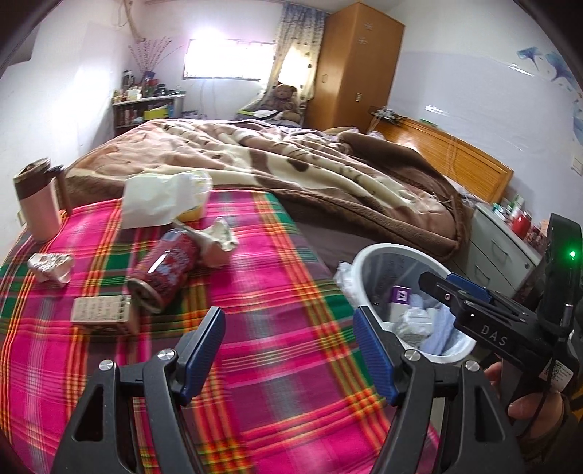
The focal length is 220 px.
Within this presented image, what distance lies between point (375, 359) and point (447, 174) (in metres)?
1.575

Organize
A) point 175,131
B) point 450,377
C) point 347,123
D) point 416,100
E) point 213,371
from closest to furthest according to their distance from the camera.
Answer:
1. point 450,377
2. point 213,371
3. point 175,131
4. point 416,100
5. point 347,123

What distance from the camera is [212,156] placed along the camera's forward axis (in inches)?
29.48

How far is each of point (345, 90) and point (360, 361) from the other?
2.155 m

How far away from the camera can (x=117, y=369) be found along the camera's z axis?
60 millimetres

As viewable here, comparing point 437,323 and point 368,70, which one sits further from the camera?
point 368,70

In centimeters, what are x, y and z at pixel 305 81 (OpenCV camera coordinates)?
(19.2, -194.2, 201.9)

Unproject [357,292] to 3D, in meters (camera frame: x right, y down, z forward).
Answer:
(0.089, 0.052, 0.275)

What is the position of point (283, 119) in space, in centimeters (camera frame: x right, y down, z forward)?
(-5.1, -144.7, 215.3)

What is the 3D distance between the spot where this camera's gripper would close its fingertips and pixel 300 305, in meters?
0.119

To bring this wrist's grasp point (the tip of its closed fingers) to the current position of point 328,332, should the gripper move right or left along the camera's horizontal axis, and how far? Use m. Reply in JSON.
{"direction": "right", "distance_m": 0.043}

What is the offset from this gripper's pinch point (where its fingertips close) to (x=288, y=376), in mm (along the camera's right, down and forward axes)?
(0, 77, 50)

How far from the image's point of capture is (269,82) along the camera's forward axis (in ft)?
6.379

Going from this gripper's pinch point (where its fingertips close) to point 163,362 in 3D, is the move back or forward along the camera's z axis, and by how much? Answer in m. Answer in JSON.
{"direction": "back", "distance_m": 0.063}

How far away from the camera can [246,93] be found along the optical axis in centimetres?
208.5

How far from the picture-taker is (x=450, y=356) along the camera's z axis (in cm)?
20.7

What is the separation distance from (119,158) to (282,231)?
67.4 cm

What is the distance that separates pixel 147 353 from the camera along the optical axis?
16.4 cm

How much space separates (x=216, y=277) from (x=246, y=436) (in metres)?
0.177

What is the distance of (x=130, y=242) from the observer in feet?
0.873

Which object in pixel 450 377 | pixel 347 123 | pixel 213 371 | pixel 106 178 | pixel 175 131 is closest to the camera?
pixel 450 377

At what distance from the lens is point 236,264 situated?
0.277 meters

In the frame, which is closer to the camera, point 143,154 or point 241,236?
point 241,236

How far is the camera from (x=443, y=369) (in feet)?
0.216

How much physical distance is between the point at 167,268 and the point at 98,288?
11.5cm

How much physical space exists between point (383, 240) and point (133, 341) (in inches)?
24.10

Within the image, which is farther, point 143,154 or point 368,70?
point 368,70
